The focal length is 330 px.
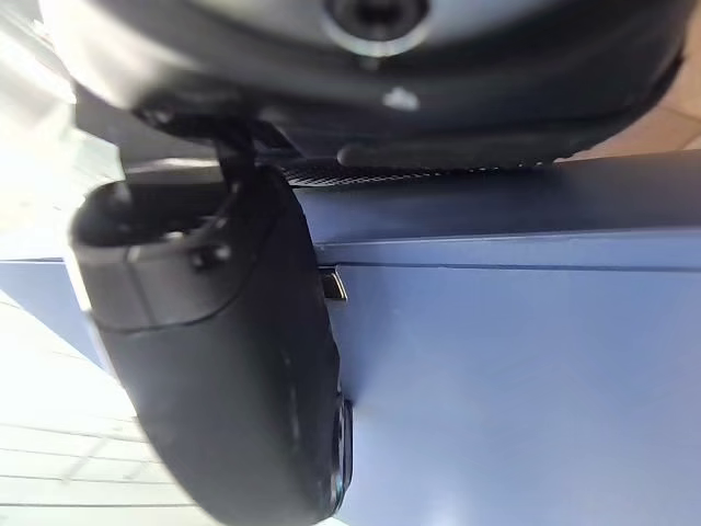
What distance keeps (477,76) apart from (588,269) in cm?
4.1

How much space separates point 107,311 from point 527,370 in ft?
0.278

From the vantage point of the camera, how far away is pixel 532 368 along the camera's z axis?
78mm

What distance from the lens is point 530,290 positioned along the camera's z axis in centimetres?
6.6

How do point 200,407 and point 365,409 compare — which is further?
point 365,409

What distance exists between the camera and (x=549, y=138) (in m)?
0.054

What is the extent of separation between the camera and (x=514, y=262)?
2.51 inches

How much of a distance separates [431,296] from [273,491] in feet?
0.175

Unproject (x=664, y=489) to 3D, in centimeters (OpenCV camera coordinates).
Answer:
(8.4, 6.0, 8.6)

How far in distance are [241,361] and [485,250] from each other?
49 millimetres

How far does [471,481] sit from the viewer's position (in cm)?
11.4

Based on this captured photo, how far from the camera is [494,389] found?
3.41 inches

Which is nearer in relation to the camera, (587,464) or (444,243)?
(444,243)

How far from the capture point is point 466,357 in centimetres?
8.3

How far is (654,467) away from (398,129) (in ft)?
0.347

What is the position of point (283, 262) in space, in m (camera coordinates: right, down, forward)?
(-0.013, -0.001, 0.056)

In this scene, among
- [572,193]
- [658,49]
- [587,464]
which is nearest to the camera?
[658,49]

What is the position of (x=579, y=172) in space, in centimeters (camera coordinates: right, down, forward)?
(5.1, -2.2, 7.5)

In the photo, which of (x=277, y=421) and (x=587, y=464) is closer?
(x=277, y=421)

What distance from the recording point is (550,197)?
0.068 m

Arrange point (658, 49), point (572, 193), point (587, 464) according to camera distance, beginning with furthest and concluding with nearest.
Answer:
1. point (587, 464)
2. point (572, 193)
3. point (658, 49)

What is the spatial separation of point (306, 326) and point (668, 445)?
91 millimetres

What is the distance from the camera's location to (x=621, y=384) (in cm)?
7.1
